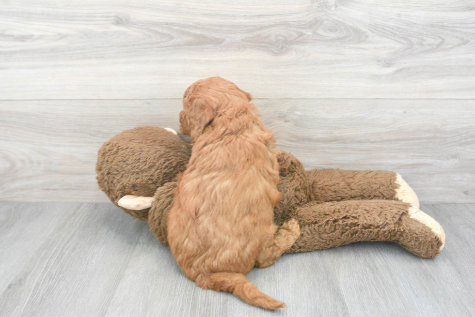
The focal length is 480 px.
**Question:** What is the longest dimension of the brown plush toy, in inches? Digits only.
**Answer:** 19

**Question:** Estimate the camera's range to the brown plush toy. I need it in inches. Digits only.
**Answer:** 27

